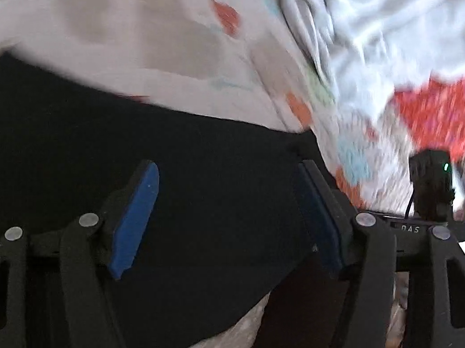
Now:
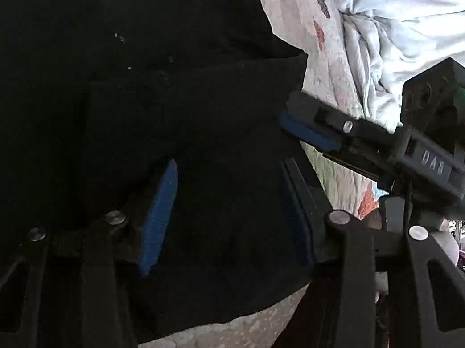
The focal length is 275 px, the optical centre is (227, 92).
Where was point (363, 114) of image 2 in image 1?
[319, 85]
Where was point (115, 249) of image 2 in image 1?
on the gripper
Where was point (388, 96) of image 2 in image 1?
[348, 52]
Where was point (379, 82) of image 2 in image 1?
[333, 38]
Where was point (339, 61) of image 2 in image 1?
[268, 35]
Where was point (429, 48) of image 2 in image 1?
out of view
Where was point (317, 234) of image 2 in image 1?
on the gripper
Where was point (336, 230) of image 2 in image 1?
on the gripper
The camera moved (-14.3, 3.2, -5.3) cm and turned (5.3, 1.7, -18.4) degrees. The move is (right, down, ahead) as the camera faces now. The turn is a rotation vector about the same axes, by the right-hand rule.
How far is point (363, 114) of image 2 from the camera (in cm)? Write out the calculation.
In image 1: (319, 85)
Lens distortion: too large to triangulate
Depth by eye ~ 51.7 cm
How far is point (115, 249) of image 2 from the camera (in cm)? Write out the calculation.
In image 1: it moves with the camera, so can't triangulate
Depth by eye ~ 6.2 cm
